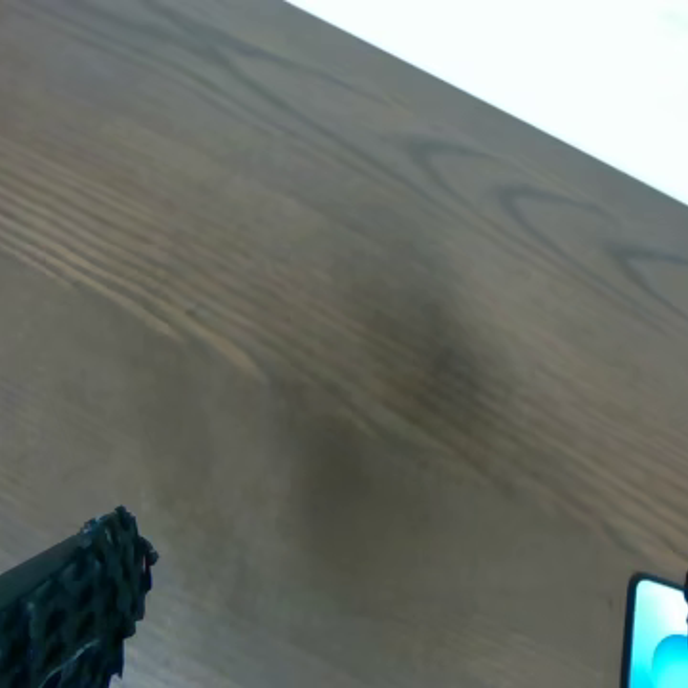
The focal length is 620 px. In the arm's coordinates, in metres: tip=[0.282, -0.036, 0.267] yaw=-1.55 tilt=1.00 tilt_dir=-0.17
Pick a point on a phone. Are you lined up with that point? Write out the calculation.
Phone: pixel (662, 660)
Spot straight below the gripper: (261, 656)
Offset right in the picture ≈ 0.242 m
Offset up in the picture ≈ 0.004 m
Picture right, in the arm's axes = (cos(yaw), sin(yaw)) = (cos(-1.55), sin(-1.55)) = (0.021, -1.000)
Picture up, in the arm's axes = (-sin(yaw), cos(yaw)) = (1.000, 0.021)
Move = offset right * picture right + offset up * picture up = 0.242 * (0.021, -1.000) + 0.004 * (1.000, 0.021) = (0.009, -0.242) m
New position = tip + move = (0.282, -0.036) + (0.009, -0.242) = (0.291, -0.278) m
Distance to move = sqrt(0.009^2 + (-0.242)^2) = 0.242 m
Lined up (within 0.02 m)? 0.242 >= 0.02, so no
